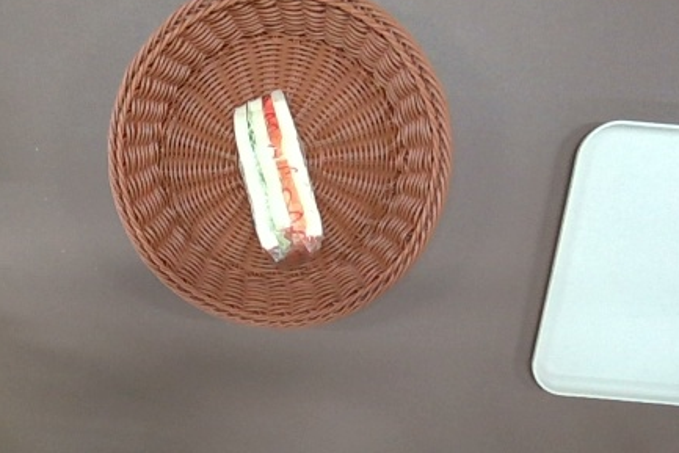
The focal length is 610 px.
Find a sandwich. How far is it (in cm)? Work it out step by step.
Position in the image: (276, 177)
Endpoints: (246, 184), (306, 167)
Apparent size = sqrt((306 - 246)^2 + (184 - 167)^2) = 62 px
True size: about 5.0 cm
Distance from the camera = focal length * true size / apparent size = 610 * 5.0 / 62 = 49.2 cm
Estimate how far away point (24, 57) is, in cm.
55.4
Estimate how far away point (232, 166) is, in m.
0.559
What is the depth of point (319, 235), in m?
0.466
